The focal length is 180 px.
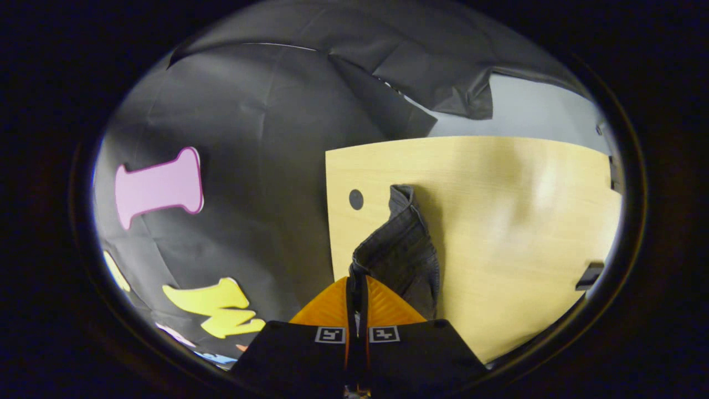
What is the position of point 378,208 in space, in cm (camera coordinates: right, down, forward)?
(5.1, 1.2, 39.1)

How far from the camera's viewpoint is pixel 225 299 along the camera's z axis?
0.333 meters

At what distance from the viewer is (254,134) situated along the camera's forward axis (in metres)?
0.349

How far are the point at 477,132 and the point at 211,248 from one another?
1181 mm

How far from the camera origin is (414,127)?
0.822m

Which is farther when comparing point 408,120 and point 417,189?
point 408,120

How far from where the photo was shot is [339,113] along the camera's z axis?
0.469 m

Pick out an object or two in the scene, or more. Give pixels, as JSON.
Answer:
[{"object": "waist", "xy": [401, 249]}]

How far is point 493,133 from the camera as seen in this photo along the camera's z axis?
63.4 centimetres

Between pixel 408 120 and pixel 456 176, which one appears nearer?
pixel 456 176

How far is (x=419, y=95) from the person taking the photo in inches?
25.10

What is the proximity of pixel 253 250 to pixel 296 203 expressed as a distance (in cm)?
18.0

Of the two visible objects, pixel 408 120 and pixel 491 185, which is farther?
pixel 408 120

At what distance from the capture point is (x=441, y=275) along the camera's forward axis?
29.3 cm

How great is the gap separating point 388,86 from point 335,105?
315 millimetres

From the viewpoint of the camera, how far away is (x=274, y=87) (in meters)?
0.335

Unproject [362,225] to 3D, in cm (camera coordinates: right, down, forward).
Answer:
(1.8, 6.1, 43.9)

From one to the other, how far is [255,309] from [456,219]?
1.982 ft
